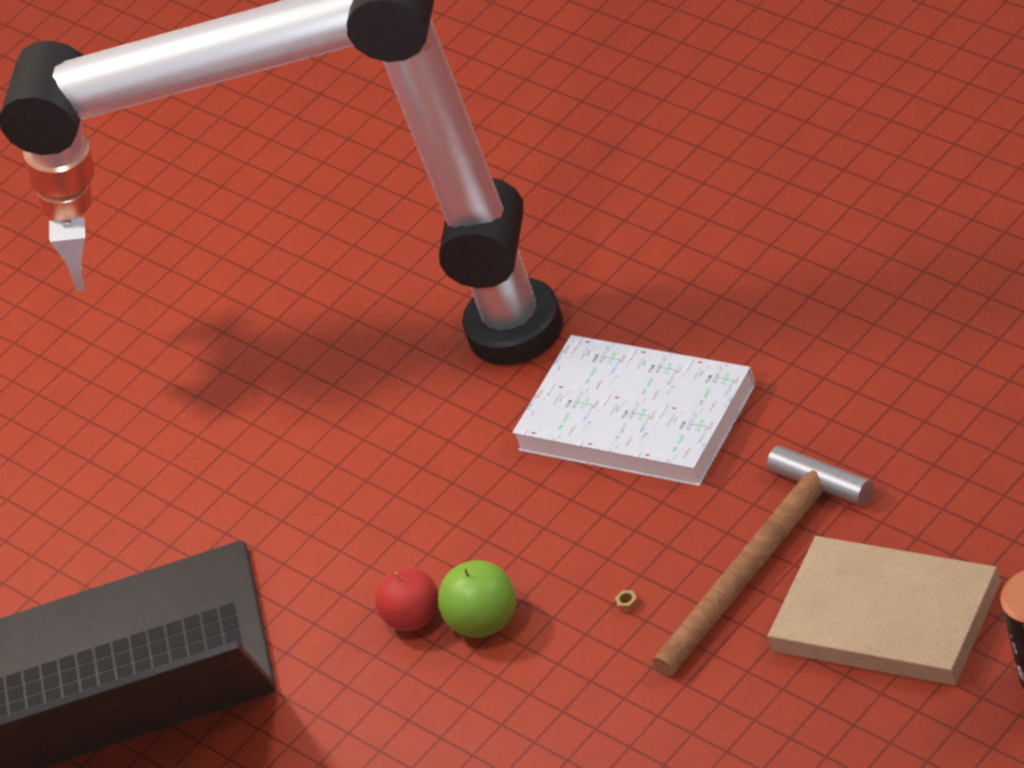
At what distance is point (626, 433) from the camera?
371.9cm

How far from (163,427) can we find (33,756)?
0.479 meters

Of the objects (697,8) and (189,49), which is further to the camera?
(697,8)

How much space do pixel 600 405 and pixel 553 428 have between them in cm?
5.4

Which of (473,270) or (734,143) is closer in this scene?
(473,270)

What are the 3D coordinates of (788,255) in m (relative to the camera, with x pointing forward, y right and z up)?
(3.881, 0.292, 0.136)

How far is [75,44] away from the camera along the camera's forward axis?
4444 millimetres

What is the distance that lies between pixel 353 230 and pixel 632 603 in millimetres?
695

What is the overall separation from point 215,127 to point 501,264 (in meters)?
0.624

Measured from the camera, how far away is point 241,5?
4.416 meters

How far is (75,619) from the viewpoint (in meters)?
3.752

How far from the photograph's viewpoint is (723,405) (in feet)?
12.181

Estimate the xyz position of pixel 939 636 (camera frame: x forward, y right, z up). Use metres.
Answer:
(3.439, 0.400, -0.236)

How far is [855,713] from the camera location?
3.431 meters

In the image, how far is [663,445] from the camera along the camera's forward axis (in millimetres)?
3695

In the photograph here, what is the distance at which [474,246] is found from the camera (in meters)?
3.755

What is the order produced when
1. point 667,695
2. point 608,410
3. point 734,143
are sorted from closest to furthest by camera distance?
point 667,695
point 608,410
point 734,143
